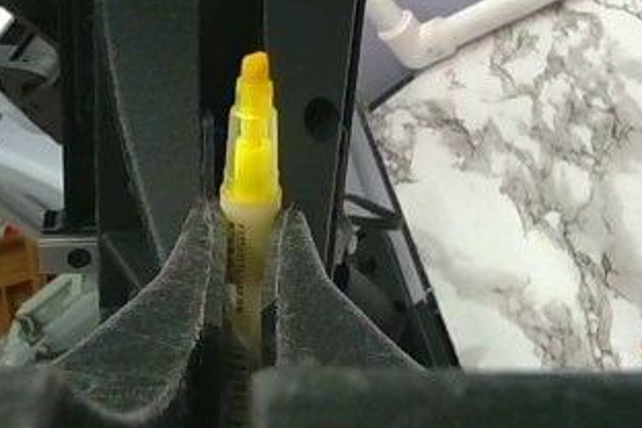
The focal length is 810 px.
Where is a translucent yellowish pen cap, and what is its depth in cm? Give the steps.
Location: (252, 180)
Edge pixels: (251, 56), (251, 202)
Size in pixels = 202 - 56 = 146 px
Actual size ≈ 2.4 cm
Distance from the camera = focal length · actual size / size in pixels = 810 · 2.4 / 146 = 13.3 cm
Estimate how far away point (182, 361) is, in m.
0.080
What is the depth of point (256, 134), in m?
0.134
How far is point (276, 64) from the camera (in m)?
0.167
